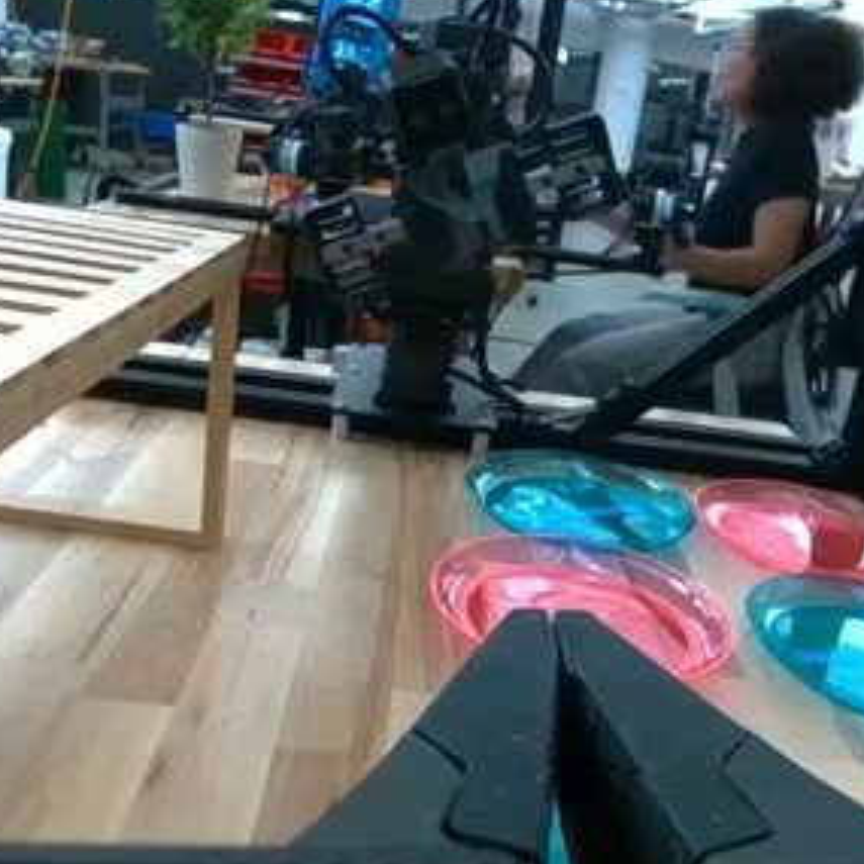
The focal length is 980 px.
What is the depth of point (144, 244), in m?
0.445
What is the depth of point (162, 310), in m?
0.376
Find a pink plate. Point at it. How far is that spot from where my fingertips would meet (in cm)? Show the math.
Where the fingertips would meet: at (560, 655), depth ≈ 11.0 cm
Pink plate: at (501, 571), depth ≈ 56.3 cm
Ahead = object depth - fingertip depth = 56.3 - 11.0 = 45.3 cm
Right of the fingertips ≈ 0.8 cm
Down from the fingertips ≈ 3.1 cm
Distance = sqrt(ahead^2 + right^2 + down^2) = sqrt(45.3^2 + 0.8^2 + 3.1^2) = 45.4 cm
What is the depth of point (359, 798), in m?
0.065
